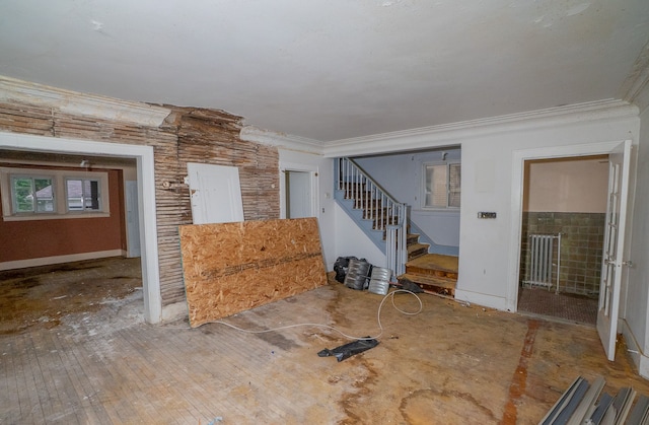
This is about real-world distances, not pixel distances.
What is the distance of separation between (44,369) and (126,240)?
556 cm

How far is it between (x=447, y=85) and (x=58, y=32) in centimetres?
283

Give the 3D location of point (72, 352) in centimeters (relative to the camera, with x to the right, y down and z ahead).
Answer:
(-248, 138, 288)

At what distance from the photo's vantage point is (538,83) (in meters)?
2.55

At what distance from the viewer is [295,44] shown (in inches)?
74.3

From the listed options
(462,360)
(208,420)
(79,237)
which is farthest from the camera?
(79,237)

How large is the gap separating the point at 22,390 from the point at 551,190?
6793mm

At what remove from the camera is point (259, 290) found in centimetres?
412

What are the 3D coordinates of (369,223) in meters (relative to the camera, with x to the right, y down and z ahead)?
(0.86, 0.21, 5.58)

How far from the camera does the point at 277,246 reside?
14.7ft

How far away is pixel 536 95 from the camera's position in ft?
9.39

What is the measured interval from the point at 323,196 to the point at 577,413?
14.7ft

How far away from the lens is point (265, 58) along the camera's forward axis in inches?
82.0

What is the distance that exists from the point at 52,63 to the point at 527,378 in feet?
14.6

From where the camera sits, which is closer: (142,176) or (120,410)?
(120,410)

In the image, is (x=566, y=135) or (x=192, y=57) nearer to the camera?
(x=192, y=57)

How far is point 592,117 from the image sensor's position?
3242 millimetres

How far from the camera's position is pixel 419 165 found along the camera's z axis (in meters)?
6.39

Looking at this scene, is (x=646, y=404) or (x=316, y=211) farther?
(x=316, y=211)

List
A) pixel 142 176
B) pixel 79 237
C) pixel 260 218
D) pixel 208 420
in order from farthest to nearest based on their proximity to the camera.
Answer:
1. pixel 79 237
2. pixel 260 218
3. pixel 142 176
4. pixel 208 420

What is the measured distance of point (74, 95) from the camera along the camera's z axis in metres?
2.80

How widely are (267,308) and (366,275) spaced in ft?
5.91

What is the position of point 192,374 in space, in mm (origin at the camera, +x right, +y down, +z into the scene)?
(-1132, 1387, 2502)
